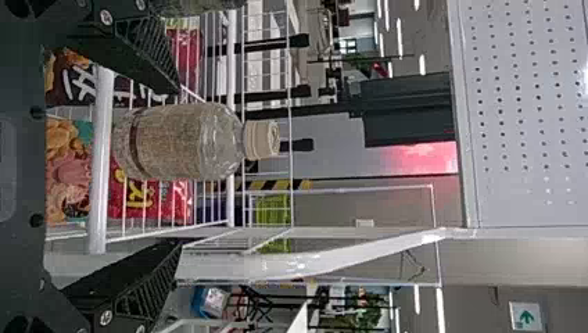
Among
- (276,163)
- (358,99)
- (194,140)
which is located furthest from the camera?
(276,163)

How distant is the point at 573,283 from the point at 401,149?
122.2cm

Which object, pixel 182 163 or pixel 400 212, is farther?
pixel 400 212

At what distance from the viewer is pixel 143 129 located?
0.784 feet

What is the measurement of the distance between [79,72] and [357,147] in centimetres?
180.9

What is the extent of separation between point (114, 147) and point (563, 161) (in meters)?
0.53

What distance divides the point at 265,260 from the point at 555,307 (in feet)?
10.22

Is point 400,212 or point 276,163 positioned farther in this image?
point 276,163

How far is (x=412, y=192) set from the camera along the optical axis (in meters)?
1.95

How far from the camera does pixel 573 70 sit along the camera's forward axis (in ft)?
1.33

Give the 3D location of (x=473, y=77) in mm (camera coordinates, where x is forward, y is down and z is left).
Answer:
(425, -125, -249)

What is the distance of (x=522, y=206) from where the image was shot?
397 mm

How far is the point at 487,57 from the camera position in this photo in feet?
1.39

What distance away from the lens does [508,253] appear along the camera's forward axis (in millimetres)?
1803

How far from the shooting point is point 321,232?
434mm

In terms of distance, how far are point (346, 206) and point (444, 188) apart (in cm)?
65.2

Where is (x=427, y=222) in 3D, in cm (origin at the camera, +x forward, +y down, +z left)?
(190.3, 36.4, -81.9)

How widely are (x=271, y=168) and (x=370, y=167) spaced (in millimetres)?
703

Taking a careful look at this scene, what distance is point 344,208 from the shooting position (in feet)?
6.64

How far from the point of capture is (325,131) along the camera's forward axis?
215.5 centimetres

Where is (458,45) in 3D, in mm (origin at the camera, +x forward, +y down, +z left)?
(433, -174, -232)

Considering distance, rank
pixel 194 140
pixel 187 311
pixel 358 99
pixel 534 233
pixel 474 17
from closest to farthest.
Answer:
pixel 194 140 < pixel 534 233 < pixel 474 17 < pixel 358 99 < pixel 187 311
